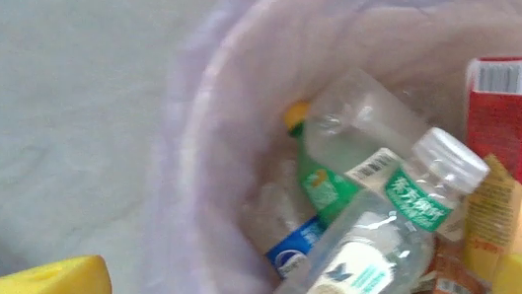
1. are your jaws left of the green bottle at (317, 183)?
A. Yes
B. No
A
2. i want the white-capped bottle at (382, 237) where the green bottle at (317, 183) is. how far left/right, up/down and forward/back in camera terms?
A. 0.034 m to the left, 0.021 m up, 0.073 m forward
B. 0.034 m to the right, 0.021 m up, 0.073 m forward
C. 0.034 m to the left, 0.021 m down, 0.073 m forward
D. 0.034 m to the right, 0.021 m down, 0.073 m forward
A
